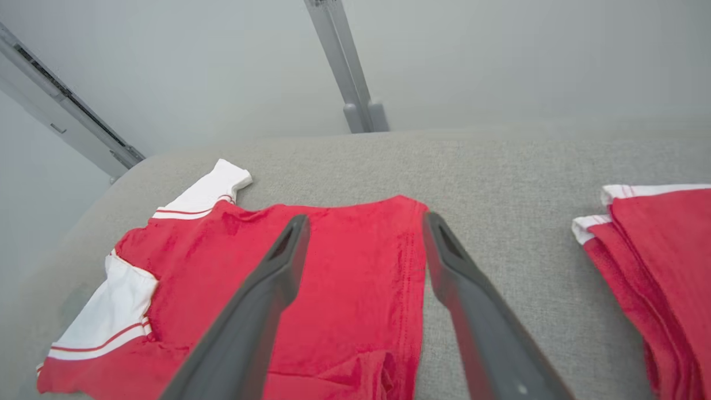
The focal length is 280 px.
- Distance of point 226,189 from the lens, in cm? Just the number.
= 41.2
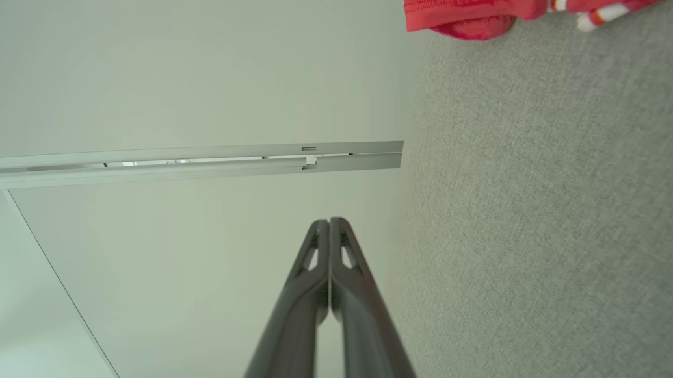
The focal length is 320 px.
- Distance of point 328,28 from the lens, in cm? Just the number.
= 66.3
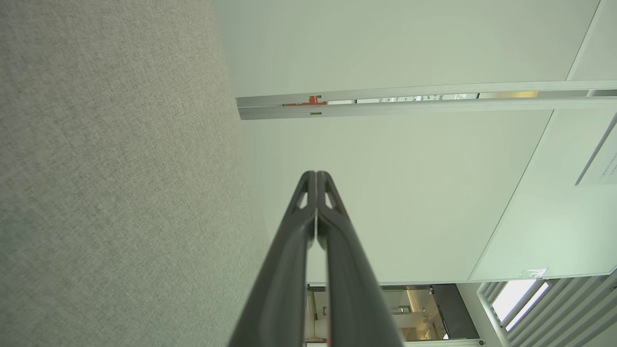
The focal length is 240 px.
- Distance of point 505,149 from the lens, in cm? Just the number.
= 76.3
